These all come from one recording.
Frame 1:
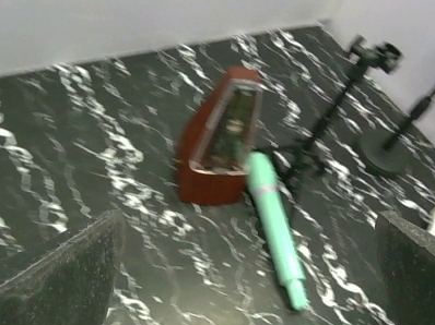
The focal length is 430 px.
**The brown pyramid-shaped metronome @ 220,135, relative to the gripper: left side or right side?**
left

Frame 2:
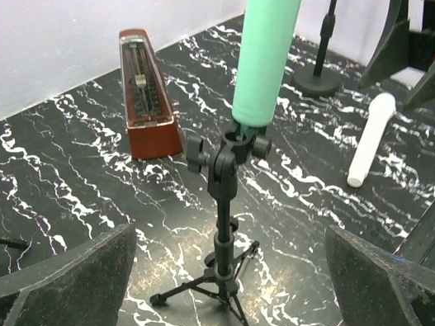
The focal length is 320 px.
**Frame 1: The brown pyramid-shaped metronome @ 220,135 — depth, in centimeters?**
54.2

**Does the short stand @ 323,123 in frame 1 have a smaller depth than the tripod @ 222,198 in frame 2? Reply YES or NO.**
NO

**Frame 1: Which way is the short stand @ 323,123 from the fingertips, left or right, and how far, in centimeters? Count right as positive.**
9.2

